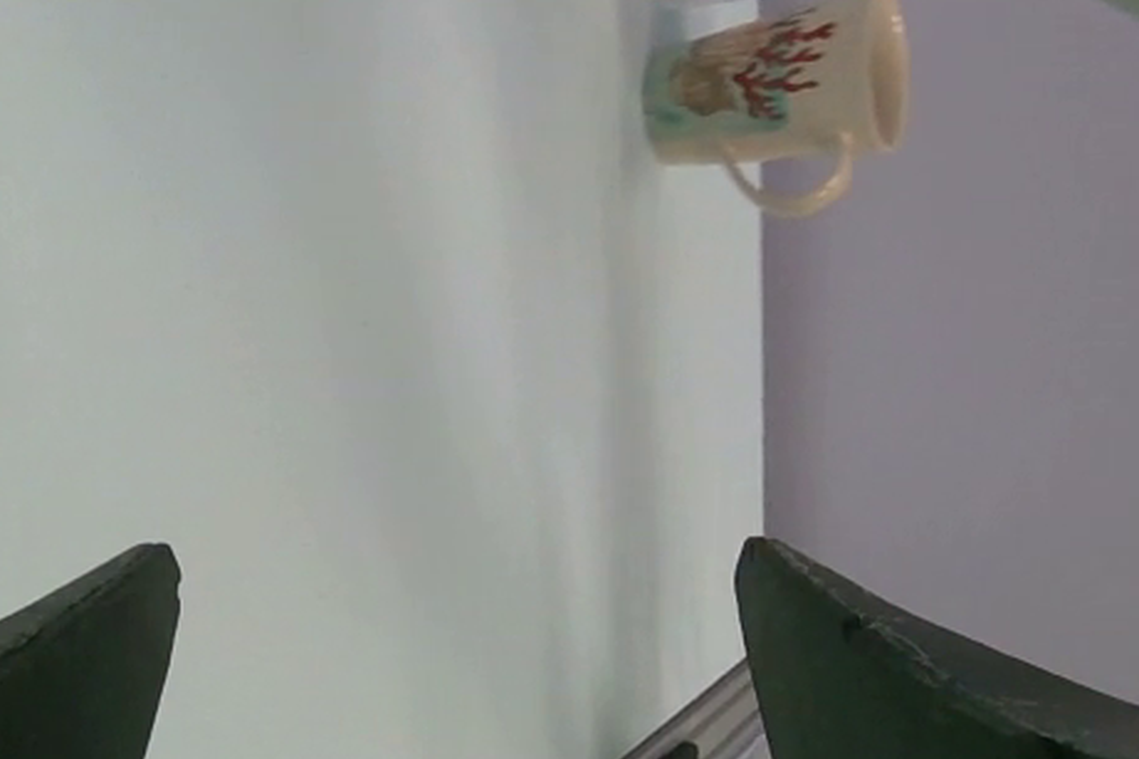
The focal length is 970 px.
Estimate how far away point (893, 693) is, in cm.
9.4
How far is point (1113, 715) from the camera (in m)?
0.080
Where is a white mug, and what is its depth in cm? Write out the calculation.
Location: (799, 85)
Opposite edges: (657, 155), (908, 80)
Size in the image = sqrt((908 - 657)^2 + (155 - 80)^2) = 262 px
Physical size: about 15.6 cm
Distance from the camera = focal length * physical size / size in the image = 970 * 15.6 / 262 = 57.8 cm
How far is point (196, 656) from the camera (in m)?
0.349
